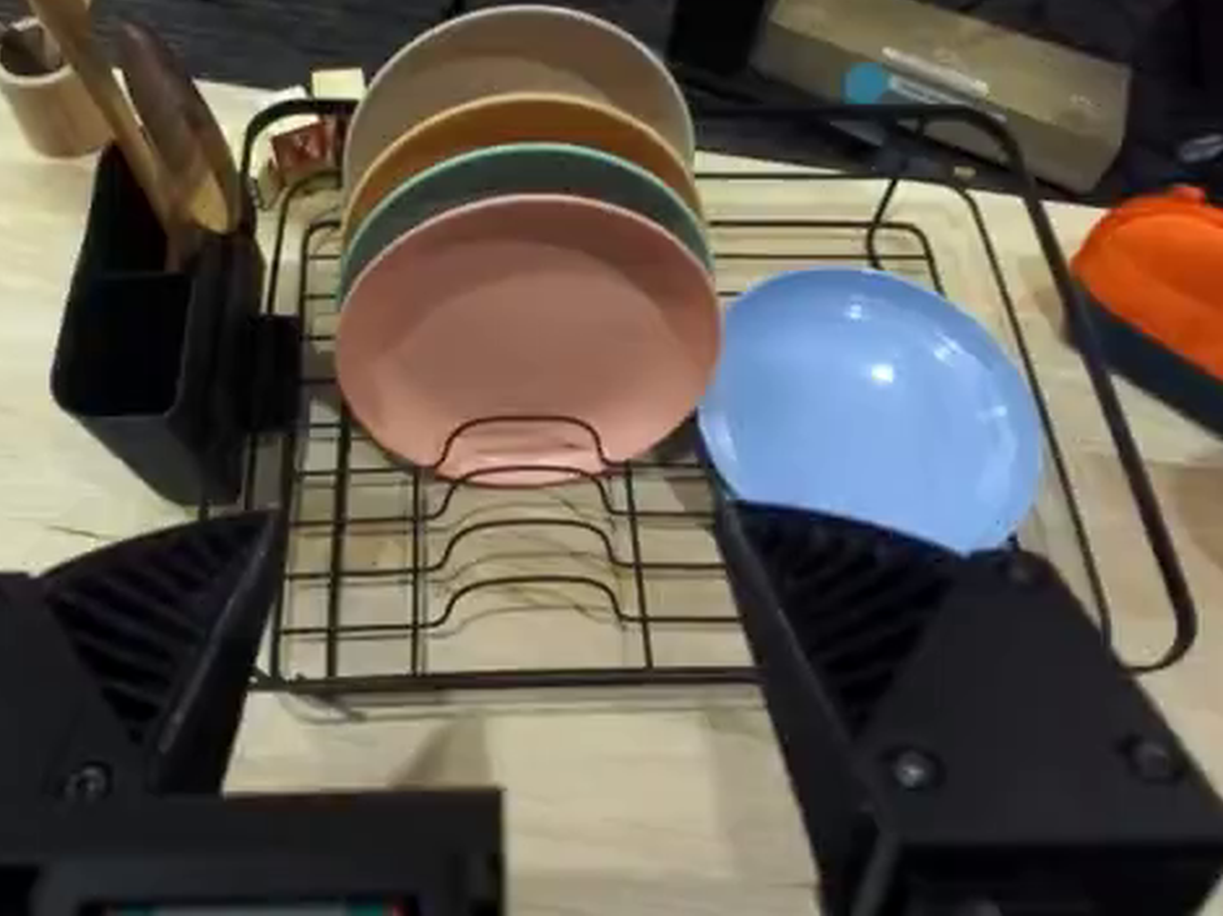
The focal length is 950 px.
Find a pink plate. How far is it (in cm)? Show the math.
Location: (532, 308)
Opposite edges: (336, 339), (716, 339)
Span in the image = 716 - 336 = 380 px
True span: about 17.2 cm
Distance = focal length * true span / span in the image = 950 * 17.2 / 380 = 43.0 cm
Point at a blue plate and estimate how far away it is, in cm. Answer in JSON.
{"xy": [867, 420], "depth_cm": 50.6}
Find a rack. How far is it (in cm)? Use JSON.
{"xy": [467, 586], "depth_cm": 47.4}
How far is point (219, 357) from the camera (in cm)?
41.5
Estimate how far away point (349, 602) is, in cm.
46.8
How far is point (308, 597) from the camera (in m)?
0.468
